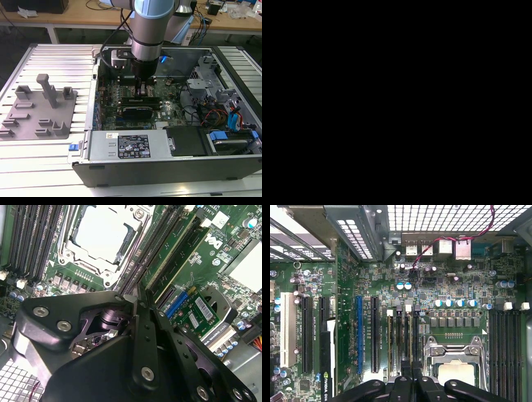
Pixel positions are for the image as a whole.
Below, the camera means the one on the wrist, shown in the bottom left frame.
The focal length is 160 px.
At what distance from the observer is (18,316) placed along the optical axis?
70mm

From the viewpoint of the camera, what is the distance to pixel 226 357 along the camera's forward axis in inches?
9.62

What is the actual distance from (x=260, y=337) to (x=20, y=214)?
302 millimetres

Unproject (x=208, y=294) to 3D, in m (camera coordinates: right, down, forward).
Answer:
(0.078, -0.008, 0.161)

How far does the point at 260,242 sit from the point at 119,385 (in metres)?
0.185

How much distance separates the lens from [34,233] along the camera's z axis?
0.164m

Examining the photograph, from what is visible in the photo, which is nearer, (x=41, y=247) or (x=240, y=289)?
(x=41, y=247)

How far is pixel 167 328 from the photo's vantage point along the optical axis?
11.4 centimetres

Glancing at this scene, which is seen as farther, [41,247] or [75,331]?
[41,247]

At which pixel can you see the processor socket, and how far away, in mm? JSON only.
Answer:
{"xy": [102, 229], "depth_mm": 156}

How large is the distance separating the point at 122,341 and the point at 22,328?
46mm

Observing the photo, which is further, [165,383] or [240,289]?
[240,289]

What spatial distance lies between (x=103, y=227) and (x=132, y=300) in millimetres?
77

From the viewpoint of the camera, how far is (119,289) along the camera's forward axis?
19.6cm

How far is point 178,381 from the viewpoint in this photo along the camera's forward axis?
0.242 ft

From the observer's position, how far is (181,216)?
0.151 metres

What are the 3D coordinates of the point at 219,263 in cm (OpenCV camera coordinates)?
(9.7, -4.2, 17.6)

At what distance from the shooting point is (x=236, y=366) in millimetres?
227
